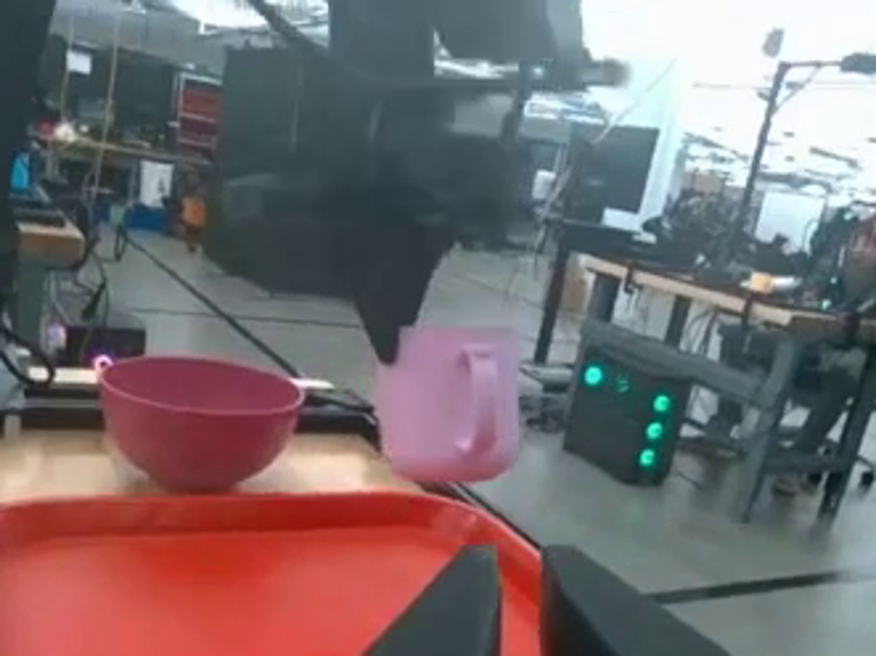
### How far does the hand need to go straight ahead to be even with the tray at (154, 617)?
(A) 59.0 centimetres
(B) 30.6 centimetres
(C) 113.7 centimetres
(B) 30.6 centimetres

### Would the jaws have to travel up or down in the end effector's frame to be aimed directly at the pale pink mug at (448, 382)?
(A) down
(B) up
(A) down

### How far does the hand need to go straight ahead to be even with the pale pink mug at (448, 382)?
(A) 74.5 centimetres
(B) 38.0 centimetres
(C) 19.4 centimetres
(B) 38.0 centimetres

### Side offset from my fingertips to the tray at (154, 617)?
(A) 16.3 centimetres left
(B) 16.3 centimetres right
(A) 16.3 centimetres left

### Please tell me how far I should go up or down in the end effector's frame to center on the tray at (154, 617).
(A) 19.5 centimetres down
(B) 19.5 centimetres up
(A) 19.5 centimetres down

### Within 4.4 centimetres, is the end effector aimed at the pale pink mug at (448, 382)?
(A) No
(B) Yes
(A) No

